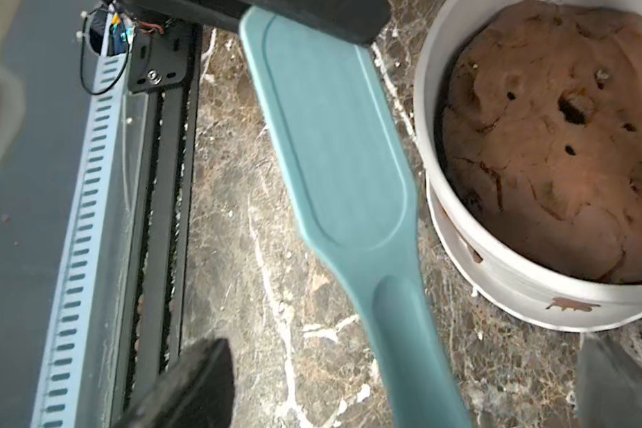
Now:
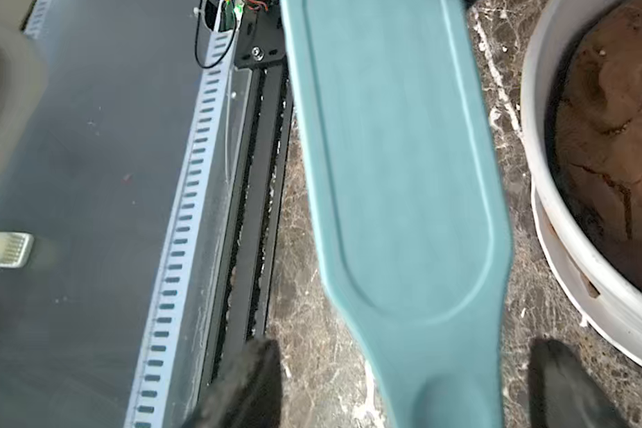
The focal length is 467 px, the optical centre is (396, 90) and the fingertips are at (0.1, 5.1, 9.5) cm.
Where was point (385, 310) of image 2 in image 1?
[345, 244]
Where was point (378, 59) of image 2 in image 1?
[319, 88]
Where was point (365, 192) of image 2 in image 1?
[326, 178]
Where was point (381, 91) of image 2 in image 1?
[325, 109]
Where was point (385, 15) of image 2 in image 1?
[319, 60]
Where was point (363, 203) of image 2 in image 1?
[322, 182]
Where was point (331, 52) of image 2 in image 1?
[287, 86]
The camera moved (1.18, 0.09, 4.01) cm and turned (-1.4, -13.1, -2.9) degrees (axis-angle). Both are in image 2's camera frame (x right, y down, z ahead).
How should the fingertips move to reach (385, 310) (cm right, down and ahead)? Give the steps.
In image 1: (345, 244)
Lens distortion: small
Without the rotation = (345, 244) rotated by (1.4, 13.1, 2.9) degrees = (445, 231)
Parallax in y = 231 - 310 = -79 px
Pixels from centre = 231 - 90 = 141 px
Depth = (focal length * move down - pixels from centre * move ahead) / parallax = (467 * 0.09 - 141 * 4.01) / (-79) = (42.03 - 565.41) / (-79) = -523.38 / (-79) = 6.6 cm
Right of the camera ≈ -0.2 cm
Down from the camera ≈ 2.9 cm
From the fingertips = (right, down, depth) - fingertips = (-0.2, 2.9, 6.6) - (0.1, 5.1, 9.5) = (-0.3, -2.2, -2.9) cm
Is that point where the fingertips would close? no
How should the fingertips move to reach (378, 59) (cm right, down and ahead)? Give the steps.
In image 1: (319, 88)
Lens distortion: small
Without the rotation = (319, 88) rotated by (1.4, 13.1, 2.9) degrees = (427, 75)
Parallax in x = 427 - 378 = 49 px
Pixels from centre = 427 - 396 = 31 px
Depth = (focal length * move right - pixels from centre * move ahead) / parallax = (467 * 1.18 - 31 * 4.01) / 49 = (551.06 - 124.31) / 49 = 426.75 / 49 = 8.7 cm
Right of the camera = (x - centre x) * depth / focal length = (378 - 396) * 8.7 / 467 = -0.3 cm
Down from the camera = (y - centre y) * depth / focal length = (59 - 90) * 8.7 / 467 = -0.6 cm
From the fingertips = (right, down, depth) - fingertips = (-0.3, -0.6, 8.7) - (0.1, 5.1, 9.5) = (-0.4, -5.7, -0.8) cm
Is that point where the fingertips would close? no
